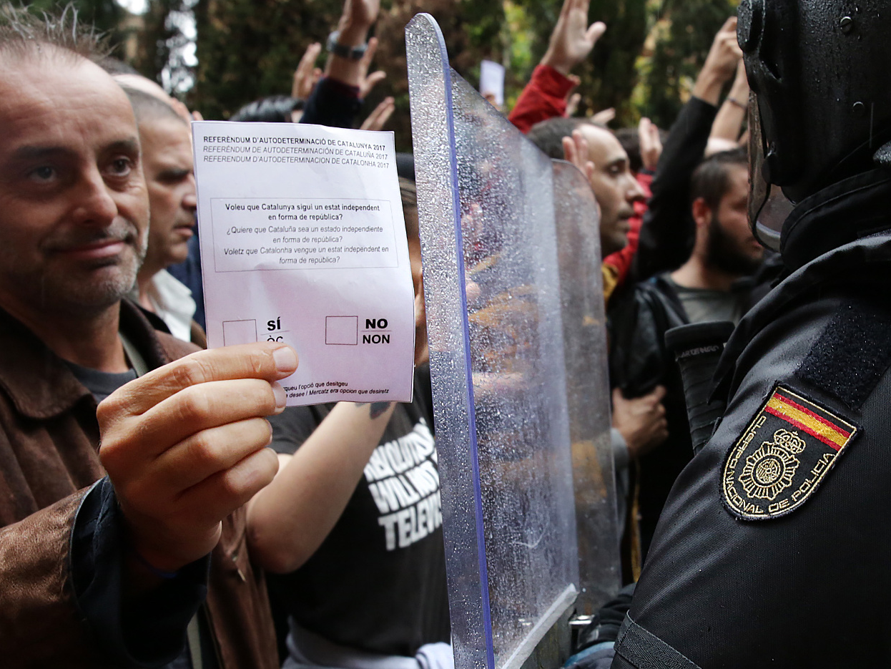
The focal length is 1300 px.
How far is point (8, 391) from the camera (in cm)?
116.5
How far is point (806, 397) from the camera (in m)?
0.970
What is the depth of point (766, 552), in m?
0.945
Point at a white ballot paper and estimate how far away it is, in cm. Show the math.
Position in the image: (309, 252)
Edges: (252, 124), (370, 399)
Span in the image = √((370 − 252)² + (399 − 124)²) = 299 px
Physical span ≈ 23.6 cm
Distance = focal length × physical span / span in the image = 1300 × 23.6 / 299 = 102.6 cm
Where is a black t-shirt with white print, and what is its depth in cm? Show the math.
Position in the image: (375, 545)
Edges: (375, 651), (398, 406)
Span in the image = √((398 − 375)² + (651 − 406)²) = 246 px
Physical span ≈ 30.9 cm
Distance = focal length × physical span / span in the image = 1300 × 30.9 / 246 = 163.3 cm
